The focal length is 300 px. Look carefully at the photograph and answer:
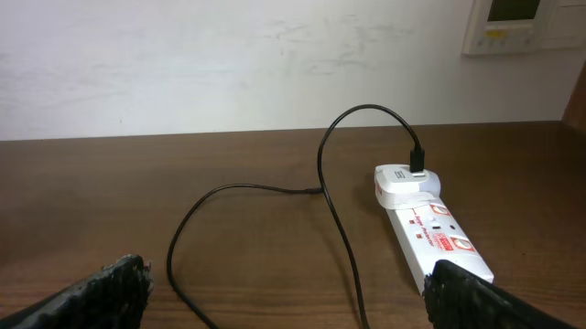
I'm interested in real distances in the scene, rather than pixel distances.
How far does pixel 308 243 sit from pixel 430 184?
157mm

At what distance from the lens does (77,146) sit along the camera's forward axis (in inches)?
23.75

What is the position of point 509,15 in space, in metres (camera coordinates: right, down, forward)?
(0.381, -0.257, 0.512)

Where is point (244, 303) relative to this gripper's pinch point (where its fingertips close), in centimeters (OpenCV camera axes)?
(-4.3, 9.7, 18.2)

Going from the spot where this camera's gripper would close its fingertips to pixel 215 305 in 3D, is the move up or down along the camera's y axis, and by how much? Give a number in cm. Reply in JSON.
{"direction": "down", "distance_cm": 9.8}

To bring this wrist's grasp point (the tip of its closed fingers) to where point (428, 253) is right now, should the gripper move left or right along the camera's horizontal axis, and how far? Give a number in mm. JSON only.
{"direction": "right", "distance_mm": 133}

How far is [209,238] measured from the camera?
354 mm

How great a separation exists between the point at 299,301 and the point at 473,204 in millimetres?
269

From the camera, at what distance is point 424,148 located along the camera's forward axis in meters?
0.531

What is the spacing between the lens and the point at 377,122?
62.9 cm

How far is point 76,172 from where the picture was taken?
20.05 inches

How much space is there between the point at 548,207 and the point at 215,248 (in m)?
0.418

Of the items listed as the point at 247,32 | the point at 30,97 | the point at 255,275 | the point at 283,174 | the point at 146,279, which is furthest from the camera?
the point at 30,97

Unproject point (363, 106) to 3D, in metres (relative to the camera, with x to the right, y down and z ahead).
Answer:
(0.146, -0.114, 0.589)

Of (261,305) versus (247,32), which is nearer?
(261,305)

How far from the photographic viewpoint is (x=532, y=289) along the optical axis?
0.277 m

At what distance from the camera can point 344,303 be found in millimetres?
273

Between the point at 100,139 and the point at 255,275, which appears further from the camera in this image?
the point at 100,139

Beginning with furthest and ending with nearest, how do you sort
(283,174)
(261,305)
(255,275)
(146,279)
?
1. (283,174)
2. (255,275)
3. (261,305)
4. (146,279)

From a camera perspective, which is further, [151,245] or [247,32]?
[247,32]

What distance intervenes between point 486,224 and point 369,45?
1.193 ft

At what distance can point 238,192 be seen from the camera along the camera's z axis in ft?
1.438

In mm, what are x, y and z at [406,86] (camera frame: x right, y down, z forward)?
(228, -153, 584)

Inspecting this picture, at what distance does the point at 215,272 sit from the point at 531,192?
428mm

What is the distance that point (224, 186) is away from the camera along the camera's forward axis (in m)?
0.444

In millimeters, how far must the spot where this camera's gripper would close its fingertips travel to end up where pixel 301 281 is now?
219

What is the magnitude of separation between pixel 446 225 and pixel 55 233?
18.50 inches
